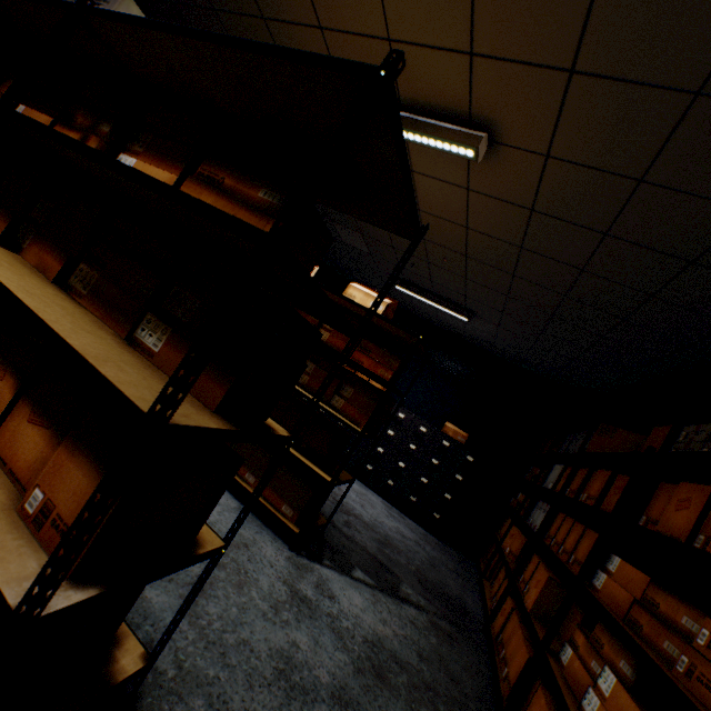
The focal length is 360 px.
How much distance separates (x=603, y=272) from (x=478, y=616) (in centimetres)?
323

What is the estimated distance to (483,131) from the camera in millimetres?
2189

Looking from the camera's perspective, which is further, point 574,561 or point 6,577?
point 574,561

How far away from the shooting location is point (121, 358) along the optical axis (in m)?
0.90

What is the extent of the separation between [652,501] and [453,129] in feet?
7.98

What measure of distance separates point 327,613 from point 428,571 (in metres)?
1.96

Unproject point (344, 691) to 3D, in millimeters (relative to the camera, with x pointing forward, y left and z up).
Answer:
(1630, 48, -1541)

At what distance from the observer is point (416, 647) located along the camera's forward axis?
2.29 m

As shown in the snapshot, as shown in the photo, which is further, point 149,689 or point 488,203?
point 488,203

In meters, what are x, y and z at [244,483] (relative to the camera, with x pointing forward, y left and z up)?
(2.77, 0.86, -1.00)

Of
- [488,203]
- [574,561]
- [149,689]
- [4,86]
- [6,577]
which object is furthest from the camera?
[488,203]

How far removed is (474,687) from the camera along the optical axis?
88.8 inches

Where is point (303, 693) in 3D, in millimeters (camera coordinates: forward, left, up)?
(1495, 217, -1423)

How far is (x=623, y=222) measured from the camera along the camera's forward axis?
2209mm

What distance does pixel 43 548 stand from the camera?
0.79m

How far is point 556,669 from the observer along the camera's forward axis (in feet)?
5.90

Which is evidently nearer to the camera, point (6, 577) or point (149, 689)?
point (6, 577)

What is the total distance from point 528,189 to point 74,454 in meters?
2.76

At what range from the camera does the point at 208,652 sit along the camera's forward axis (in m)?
1.42

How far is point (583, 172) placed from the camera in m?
2.06

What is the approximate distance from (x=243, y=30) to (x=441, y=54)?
1611mm

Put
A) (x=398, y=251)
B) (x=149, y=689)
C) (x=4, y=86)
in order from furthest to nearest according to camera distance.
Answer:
1. (x=398, y=251)
2. (x=4, y=86)
3. (x=149, y=689)

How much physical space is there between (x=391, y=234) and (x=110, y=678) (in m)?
4.12
